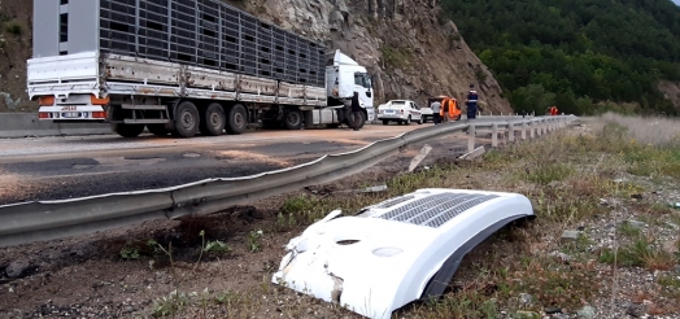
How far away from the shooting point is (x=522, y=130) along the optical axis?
49.5 feet

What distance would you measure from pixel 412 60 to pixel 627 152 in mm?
38120

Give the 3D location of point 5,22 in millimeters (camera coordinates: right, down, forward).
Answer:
(-13739, -5629, 23276)

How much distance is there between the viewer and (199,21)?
15.5m

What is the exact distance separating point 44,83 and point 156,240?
966cm

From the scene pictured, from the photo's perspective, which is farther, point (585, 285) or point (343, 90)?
point (343, 90)

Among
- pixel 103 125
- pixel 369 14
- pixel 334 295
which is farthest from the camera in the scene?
pixel 369 14

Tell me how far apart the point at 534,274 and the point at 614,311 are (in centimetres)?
58

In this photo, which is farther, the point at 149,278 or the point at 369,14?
the point at 369,14

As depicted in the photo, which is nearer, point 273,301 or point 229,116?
point 273,301

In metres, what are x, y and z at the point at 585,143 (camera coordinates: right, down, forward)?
(5.91, -0.39, 13.84)

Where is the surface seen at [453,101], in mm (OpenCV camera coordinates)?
(7471, -3805, 37787)

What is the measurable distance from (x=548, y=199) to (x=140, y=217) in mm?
4517

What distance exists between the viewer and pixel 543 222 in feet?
18.0

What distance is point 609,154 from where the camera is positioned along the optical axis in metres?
11.7

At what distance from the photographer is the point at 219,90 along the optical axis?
16.1 m

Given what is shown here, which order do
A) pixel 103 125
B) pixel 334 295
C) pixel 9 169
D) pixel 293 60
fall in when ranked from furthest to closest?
1. pixel 293 60
2. pixel 103 125
3. pixel 9 169
4. pixel 334 295

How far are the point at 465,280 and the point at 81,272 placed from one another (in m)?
2.72

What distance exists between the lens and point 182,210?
4.55 metres

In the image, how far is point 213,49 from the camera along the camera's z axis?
16.1m

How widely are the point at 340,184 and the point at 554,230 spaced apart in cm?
348

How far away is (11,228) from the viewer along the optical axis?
3.37 m

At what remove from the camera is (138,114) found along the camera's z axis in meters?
13.6
